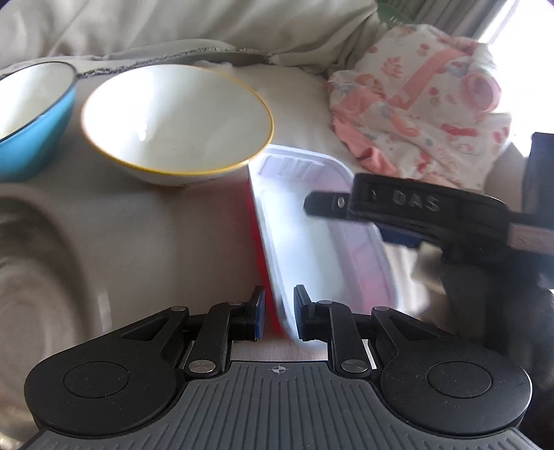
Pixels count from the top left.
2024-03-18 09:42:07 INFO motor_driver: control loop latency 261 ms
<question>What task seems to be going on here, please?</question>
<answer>Gripping or moving a white, pink-edged object</answer>
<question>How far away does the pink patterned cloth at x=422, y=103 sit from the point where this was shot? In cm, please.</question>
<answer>38cm</answer>
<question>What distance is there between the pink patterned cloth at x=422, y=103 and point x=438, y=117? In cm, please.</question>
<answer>4cm</answer>
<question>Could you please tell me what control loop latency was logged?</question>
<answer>261 ms</answer>
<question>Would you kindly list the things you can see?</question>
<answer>Bowls, a white object with a pink edge, a patterned cloth, pale fabric and a black gripper</answer>
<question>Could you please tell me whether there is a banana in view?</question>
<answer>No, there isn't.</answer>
